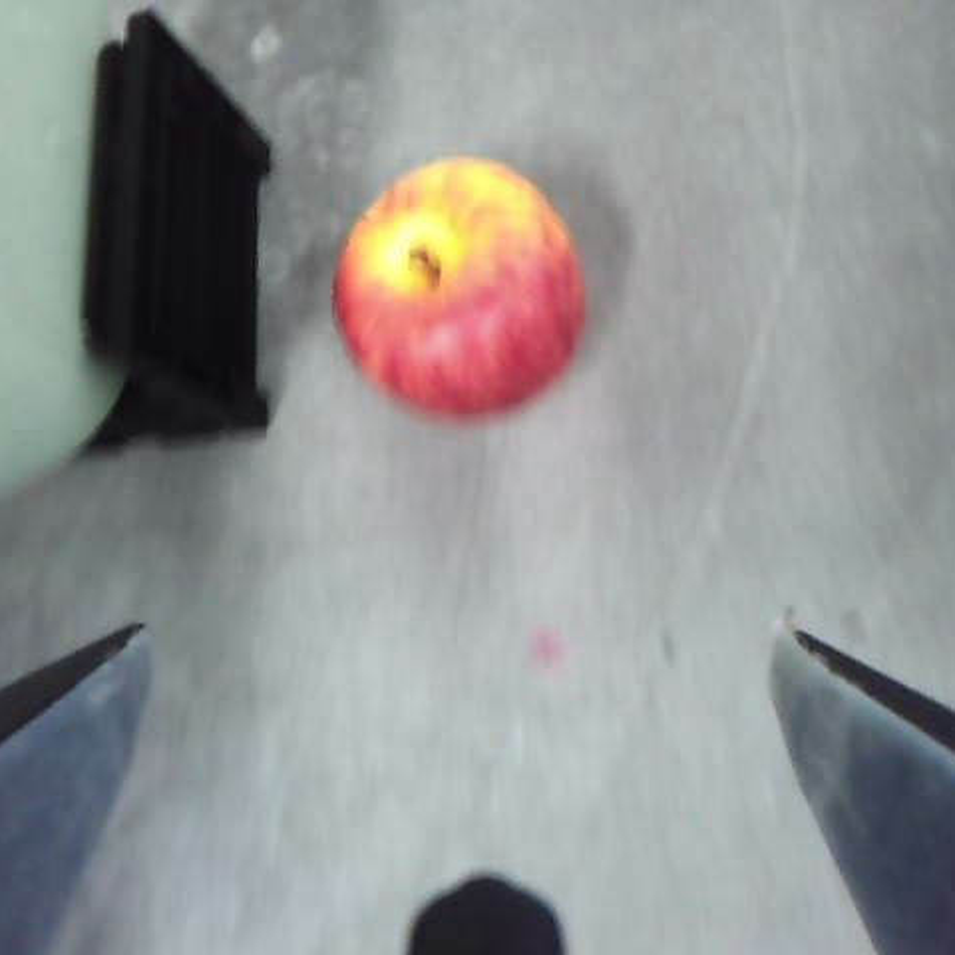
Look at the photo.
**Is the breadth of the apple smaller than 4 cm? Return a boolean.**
false

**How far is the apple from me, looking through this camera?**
approx. 25.0 cm

